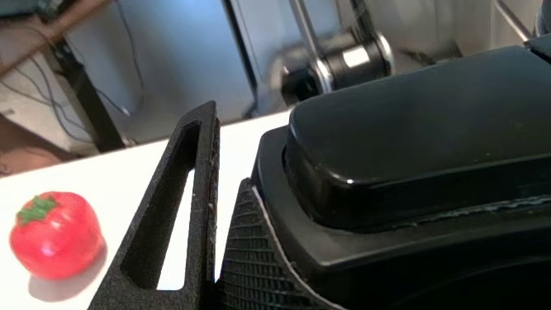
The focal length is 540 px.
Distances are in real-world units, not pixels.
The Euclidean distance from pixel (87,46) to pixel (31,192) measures 1.35 m.
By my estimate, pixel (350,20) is 1.39 m from the camera.
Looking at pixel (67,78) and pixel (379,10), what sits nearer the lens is pixel (67,78).
